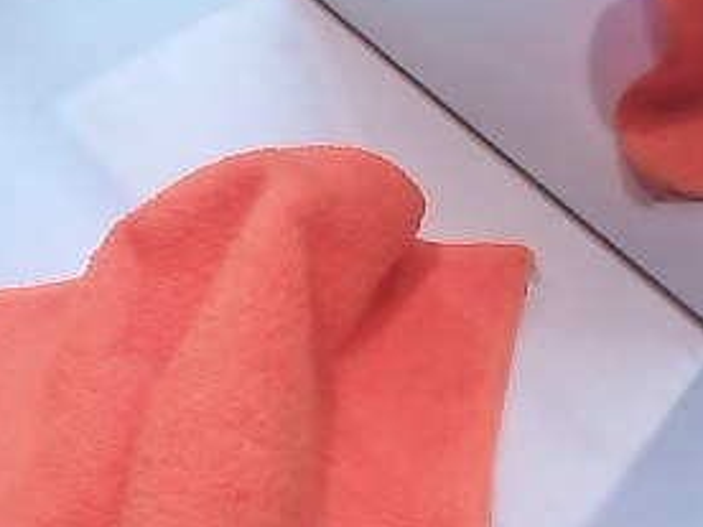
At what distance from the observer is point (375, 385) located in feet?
1.030

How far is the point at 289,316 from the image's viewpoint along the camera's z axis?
0.277m

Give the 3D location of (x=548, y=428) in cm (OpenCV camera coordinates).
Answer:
(5.2, 4.4, 31.0)

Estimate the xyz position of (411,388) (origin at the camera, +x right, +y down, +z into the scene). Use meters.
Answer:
(0.016, 0.034, 0.314)

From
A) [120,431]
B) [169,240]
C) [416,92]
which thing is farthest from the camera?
[416,92]

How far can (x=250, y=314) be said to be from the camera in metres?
0.275

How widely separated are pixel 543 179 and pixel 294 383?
11.6cm

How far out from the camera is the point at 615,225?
0.333m

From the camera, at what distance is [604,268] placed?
0.338 meters

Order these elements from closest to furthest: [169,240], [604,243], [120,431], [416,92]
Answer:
[120,431], [169,240], [604,243], [416,92]

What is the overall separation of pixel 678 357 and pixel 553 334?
0.033 metres

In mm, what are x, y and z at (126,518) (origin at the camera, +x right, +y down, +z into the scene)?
(-50, 57, 254)

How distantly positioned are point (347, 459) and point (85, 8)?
20.1cm

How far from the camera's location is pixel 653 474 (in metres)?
0.302

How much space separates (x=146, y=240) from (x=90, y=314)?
2.5cm

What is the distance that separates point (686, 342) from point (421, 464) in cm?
8.1

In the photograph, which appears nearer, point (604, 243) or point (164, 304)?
point (164, 304)

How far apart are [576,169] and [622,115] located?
32 mm

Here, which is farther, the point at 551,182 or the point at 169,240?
the point at 551,182

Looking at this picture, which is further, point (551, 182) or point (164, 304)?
point (551, 182)

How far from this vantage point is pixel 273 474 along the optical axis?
0.260 metres

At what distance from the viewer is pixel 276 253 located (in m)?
0.283

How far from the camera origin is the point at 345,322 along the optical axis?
1.010 ft
